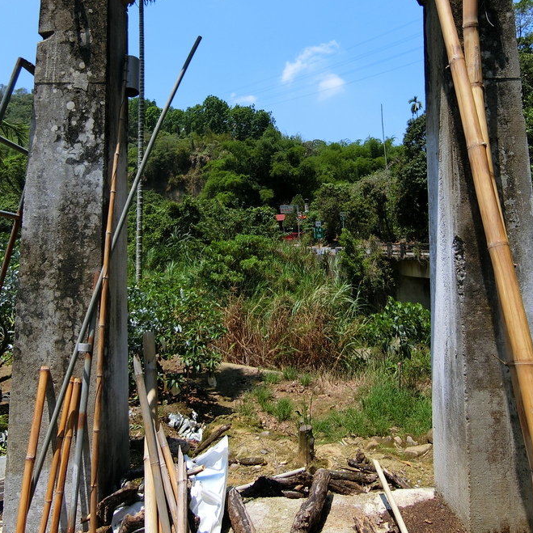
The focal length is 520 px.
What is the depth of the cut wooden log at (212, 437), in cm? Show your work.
Endpoints: (193, 453), (230, 423)
Real size ~ 38.7 cm
Apparent size = sqrt((230 - 193)**2 + (453 - 423)**2) = 48 px
Depth = focal length * real size / apparent size = 520 * 38.7 / 48 = 419.2 cm
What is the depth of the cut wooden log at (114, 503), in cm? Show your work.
Endpoints: (97, 521), (137, 486)
Real size ~ 24.4 cm
Apparent size = sqrt((137 - 97)**2 + (521 - 486)**2) = 53 px
Depth = focal length * real size / apparent size = 520 * 24.4 / 53 = 239.4 cm
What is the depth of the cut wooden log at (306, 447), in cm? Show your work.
Endpoints: (306, 423), (306, 465)
Real size ~ 31.0 cm
Apparent size = 465 - 423 = 42 px
Depth = focal length * real size / apparent size = 520 * 31.0 / 42 = 383.8 cm
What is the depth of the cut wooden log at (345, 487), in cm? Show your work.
Endpoints: (328, 484), (366, 491)
Real size ~ 21.1 cm
Apparent size = sqrt((366 - 328)**2 + (491 - 484)**2) = 39 px
Depth = focal length * real size / apparent size = 520 * 21.1 / 39 = 281.3 cm
